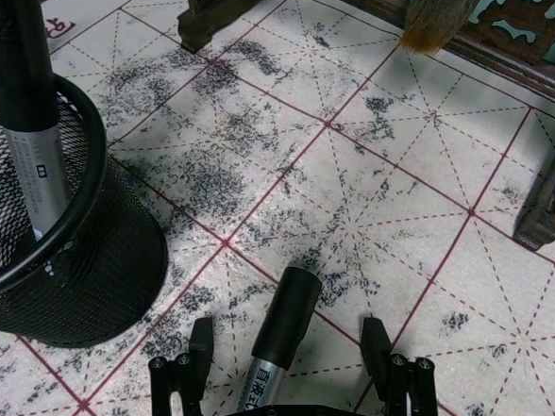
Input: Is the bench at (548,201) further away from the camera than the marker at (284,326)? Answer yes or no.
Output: yes
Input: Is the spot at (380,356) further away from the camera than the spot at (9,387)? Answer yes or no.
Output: no
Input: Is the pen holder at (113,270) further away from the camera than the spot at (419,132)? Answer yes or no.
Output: no
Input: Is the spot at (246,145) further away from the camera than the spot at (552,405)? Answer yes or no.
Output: yes
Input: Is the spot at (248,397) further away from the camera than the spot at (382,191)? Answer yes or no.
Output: no
